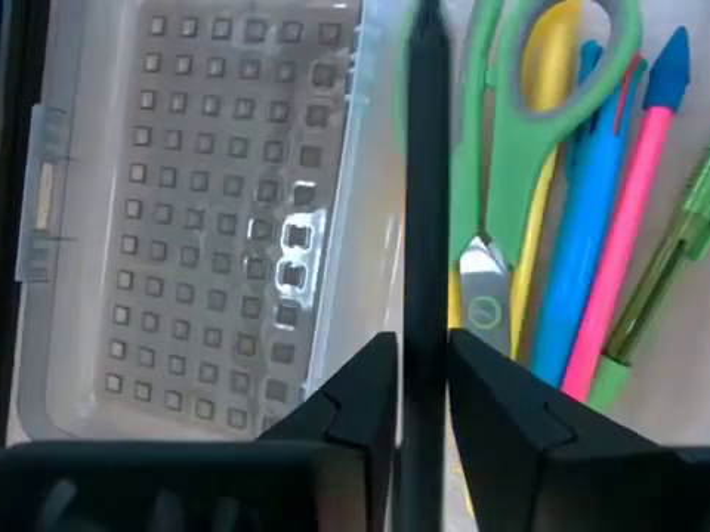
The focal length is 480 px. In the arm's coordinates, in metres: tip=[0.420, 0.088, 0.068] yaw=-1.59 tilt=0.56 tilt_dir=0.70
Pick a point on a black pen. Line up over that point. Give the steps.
Black pen: at (422, 222)
Spot straight below the gripper: (424, 355)
Gap right in the picture ≈ 0.002 m
Gap up in the picture ≈ 0.029 m
Picture right, in the arm's axes = (cos(yaw), sin(yaw)) = (cos(-1.59), sin(-1.59)) = (-0.019, -1.000)
Picture up, in the arm's axes = (-sin(yaw), cos(yaw)) = (1.000, -0.019)
Move = gap right × picture right + gap up × picture up = 0.002 × (-0.019, -1.000) + 0.029 × (1.000, -0.019) = (0.029, -0.003) m
New position = tip + move = (0.420, 0.088) + (0.029, -0.003) = (0.449, 0.085) m
Distance to move = √(0.029² + (-0.003)²) = 0.029 m
Lined up before moving (within 0.02 m)? 0.029 ≥ 0.02, so no
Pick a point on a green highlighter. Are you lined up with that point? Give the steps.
Green highlighter: at (703, 209)
Spot straight below the gripper: (424, 355)
Gap right in the picture ≈ 0.067 m
Gap up in the picture ≈ 0.039 m
Picture right, in the arm's axes = (cos(yaw), sin(yaw)) = (cos(-1.59), sin(-1.59)) = (-0.019, -1.000)
Picture up, in the arm's axes = (-sin(yaw), cos(yaw)) = (1.000, -0.019)
Move = gap right × picture right + gap up × picture up = 0.067 × (-0.019, -1.000) + 0.039 × (1.000, -0.019) = (0.038, -0.068) m
New position = tip + move = (0.420, 0.088) + (0.038, -0.068) = (0.458, 0.020) m
Distance to move = √(0.038² + (-0.068)²) = 0.078 m
Lined up (within 0.02 m)? 0.078 ≥ 0.02, so no
